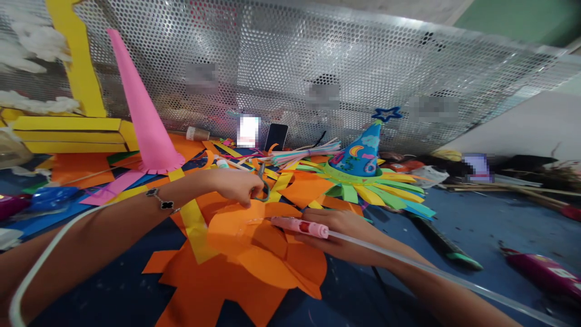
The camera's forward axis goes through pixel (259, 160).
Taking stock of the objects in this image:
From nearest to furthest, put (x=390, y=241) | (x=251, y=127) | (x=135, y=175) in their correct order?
(x=390, y=241) → (x=135, y=175) → (x=251, y=127)

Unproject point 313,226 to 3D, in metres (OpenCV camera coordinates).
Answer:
(0.079, 0.128, 0.207)

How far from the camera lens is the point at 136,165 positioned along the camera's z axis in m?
0.382

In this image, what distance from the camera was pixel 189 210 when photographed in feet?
0.955

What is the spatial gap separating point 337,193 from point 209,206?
0.333m

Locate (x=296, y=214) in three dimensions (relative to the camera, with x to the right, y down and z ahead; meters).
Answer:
(0.080, 0.150, 0.301)

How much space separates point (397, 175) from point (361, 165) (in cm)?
17.3

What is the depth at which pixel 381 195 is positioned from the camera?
1.117ft

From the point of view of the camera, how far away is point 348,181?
393mm

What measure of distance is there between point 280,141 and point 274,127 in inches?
2.74

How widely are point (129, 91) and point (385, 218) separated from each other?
2.215ft

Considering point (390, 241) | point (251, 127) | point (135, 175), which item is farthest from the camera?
point (251, 127)

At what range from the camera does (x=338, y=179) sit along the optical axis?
15.86 inches

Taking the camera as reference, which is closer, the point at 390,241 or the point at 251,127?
the point at 390,241

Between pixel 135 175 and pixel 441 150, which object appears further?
pixel 441 150

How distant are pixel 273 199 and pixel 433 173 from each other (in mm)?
553

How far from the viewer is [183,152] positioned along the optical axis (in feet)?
1.543

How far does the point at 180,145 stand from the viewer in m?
0.503

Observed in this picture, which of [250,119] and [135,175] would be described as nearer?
[135,175]

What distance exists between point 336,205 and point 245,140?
1.264 feet

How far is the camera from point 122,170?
368 mm

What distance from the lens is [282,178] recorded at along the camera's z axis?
40.7 cm

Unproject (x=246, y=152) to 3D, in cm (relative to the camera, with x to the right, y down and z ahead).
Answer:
(-4.7, -4.5, 53.4)
